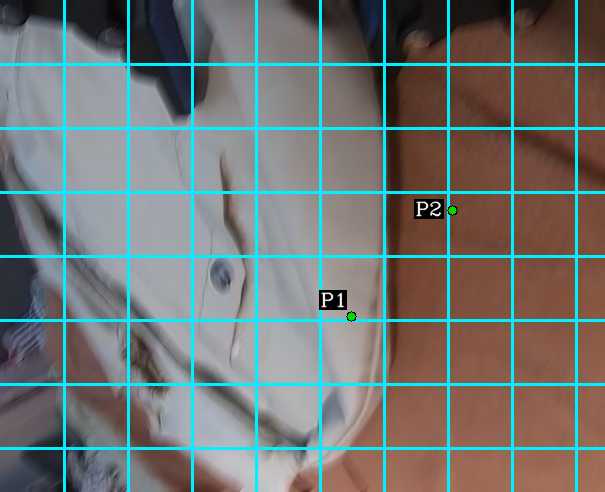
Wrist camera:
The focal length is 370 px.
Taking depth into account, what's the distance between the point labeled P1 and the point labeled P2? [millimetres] Approximately 49 millimetres
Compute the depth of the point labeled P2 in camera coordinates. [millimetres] Approximately 115 millimetres
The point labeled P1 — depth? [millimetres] Approximately 119 millimetres
